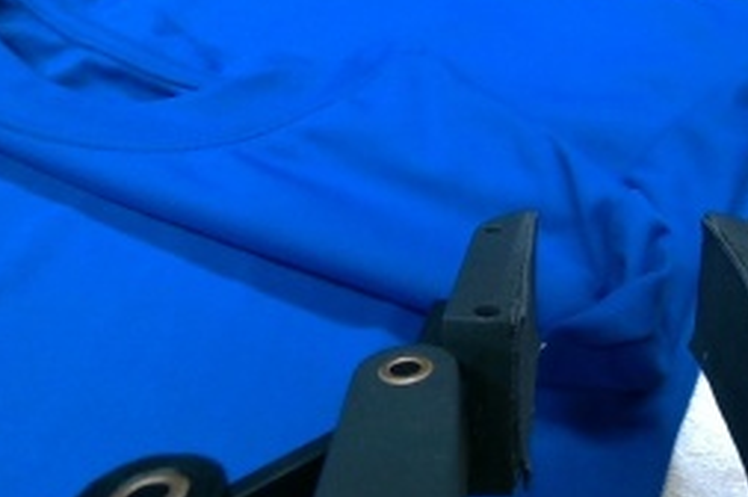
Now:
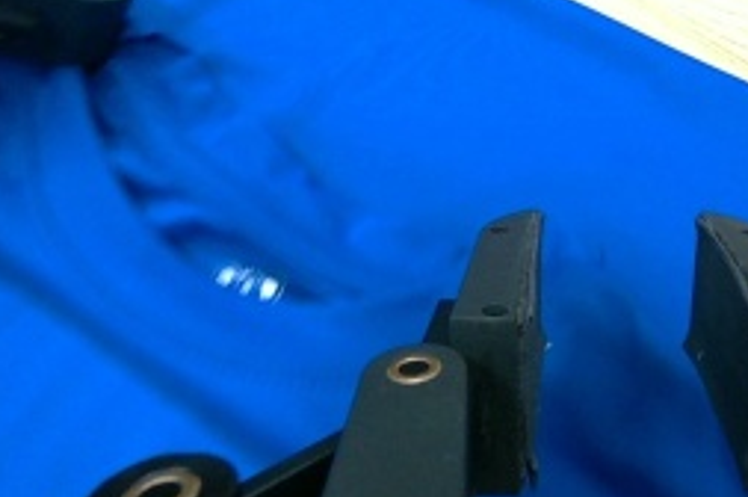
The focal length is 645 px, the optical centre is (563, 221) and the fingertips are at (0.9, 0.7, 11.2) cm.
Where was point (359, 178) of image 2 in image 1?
[232, 39]
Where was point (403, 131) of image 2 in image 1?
[271, 7]
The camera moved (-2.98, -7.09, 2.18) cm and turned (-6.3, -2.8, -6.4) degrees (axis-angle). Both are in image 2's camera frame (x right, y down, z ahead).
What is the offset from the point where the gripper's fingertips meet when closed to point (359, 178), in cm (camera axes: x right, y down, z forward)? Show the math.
Same point in image 1: (232, 39)
Lens distortion: small
With the camera's turn undone = (232, 39) rotated by (6.3, 2.8, 6.4) degrees = (285, -70)
Parallax in y = -70 - 178 = -248 px
Pixels from centre = -70 - 221 = -291 px
Depth = (focal length · move down - pixels from centre · move ahead) / parallax = (645 · (-7.09) - (-291) · 2.18) / (-248) = (-4573.05 - (-634.38)) / (-248) = -3938.67 / (-248) = 15.9 cm
Right of the camera = (x - centre x) · depth / focal length = (359 - 563) · 15.9 / 645 = -5.0 cm
Down from the camera = (y - centre y) · depth / focal length = (178 - 221) · 15.9 / 645 = -1.1 cm
Offset = (right, down, depth) - fingertips = (-5.0, -1.1, 15.9) - (0.9, 0.7, 11.2) = (-5.9, -1.8, 4.7) cm
Is that point where the fingertips would close? no
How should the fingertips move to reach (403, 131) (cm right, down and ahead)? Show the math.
Same point in image 1: (271, 7)
Lens distortion: small
With the camera's turn undone = (271, 7) rotated by (6.3, 2.8, 6.4) degrees = (326, -101)
Parallax in y = -101 - 131 = -232 px
Pixels from centre = -101 - 221 = -322 px
Depth = (focal length · move down - pixels from centre · move ahead) / parallax = (645 · (-7.09) - (-322) · 2.18) / (-232) = (-4573.05 - (-701.96)) / (-232) = -3871.09 / (-232) = 16.7 cm
Right of the camera = (x - centre x) · depth / focal length = (403 - 563) · 16.7 / 645 = -4.1 cm
Down from the camera = (y - centre y) · depth / focal length = (131 - 221) · 16.7 / 645 = -2.3 cm
Offset = (right, down, depth) - fingertips = (-4.1, -2.3, 16.7) - (0.9, 0.7, 11.2) = (-5.0, -3.0, 5.5) cm
Is that point where the fingertips would close? no
